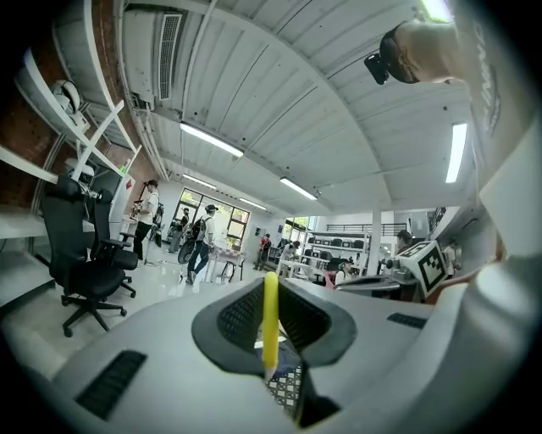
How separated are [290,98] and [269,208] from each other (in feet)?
13.28

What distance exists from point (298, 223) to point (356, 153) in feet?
12.19

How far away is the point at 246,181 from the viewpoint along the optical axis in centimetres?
400.3

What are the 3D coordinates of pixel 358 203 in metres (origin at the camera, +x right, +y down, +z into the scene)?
(2.732, -0.385, 3.455)

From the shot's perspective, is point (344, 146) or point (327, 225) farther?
point (327, 225)

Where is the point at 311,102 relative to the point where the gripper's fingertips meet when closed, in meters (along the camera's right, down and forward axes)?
(0.538, -1.533, 1.202)

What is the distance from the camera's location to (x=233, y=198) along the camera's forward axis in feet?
17.55

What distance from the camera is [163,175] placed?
3.85 meters

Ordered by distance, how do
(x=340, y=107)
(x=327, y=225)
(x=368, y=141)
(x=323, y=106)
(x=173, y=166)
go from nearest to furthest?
1. (x=340, y=107)
2. (x=323, y=106)
3. (x=368, y=141)
4. (x=173, y=166)
5. (x=327, y=225)

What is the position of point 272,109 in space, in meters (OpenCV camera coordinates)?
(0.039, -1.542, 1.550)

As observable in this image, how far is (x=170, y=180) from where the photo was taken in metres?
4.44

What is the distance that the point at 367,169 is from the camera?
2.14 metres

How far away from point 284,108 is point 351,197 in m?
3.01

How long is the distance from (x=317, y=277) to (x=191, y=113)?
4498 mm

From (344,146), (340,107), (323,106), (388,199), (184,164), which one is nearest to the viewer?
(340,107)

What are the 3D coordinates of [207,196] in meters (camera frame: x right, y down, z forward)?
(-2.587, -0.811, 5.031)

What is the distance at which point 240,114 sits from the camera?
171.7 cm

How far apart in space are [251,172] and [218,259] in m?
2.37

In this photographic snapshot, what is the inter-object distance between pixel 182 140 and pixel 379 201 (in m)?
5.43

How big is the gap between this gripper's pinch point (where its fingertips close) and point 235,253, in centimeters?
286.4

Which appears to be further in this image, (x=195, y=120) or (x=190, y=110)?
(x=195, y=120)

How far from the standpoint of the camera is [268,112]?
160.3 cm

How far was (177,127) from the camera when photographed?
2.07 m

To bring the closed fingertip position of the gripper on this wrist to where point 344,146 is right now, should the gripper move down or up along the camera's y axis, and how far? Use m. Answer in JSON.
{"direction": "up", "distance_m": 1.229}

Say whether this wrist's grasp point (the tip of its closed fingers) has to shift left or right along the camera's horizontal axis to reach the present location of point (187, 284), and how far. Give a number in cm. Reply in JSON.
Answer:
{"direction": "left", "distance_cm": 154.9}

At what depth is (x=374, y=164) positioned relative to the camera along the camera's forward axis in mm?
1723

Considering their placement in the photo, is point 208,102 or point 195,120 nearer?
point 208,102
